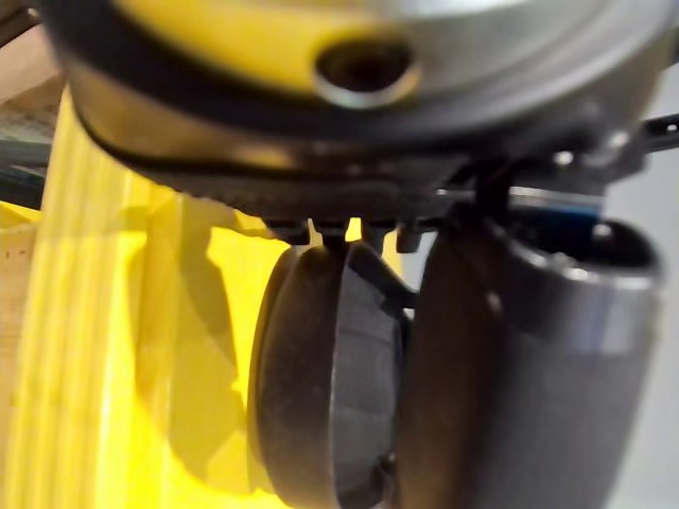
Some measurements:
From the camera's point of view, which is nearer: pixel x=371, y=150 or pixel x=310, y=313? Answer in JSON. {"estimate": "pixel x=371, y=150"}
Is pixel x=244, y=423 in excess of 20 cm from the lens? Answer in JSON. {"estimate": false}
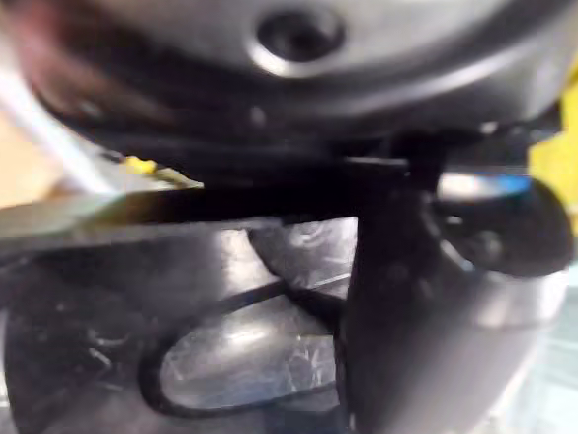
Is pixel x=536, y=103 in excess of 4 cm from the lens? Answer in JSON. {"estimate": true}
